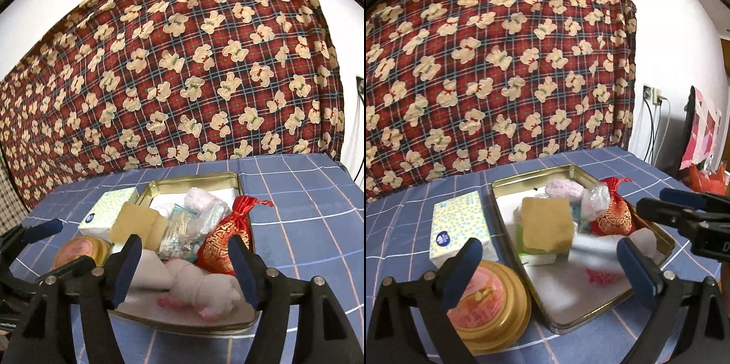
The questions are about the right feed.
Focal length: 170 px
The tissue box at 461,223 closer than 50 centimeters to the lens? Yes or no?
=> Yes
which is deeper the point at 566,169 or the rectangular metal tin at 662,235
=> The point at 566,169
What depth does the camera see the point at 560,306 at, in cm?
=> Roughly 16.2 centimeters
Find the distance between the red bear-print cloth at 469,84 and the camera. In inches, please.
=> Roughly 14.3 inches
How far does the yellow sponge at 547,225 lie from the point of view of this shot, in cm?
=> Roughly 18.6 centimeters
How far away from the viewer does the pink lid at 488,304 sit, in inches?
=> Roughly 4.9 inches
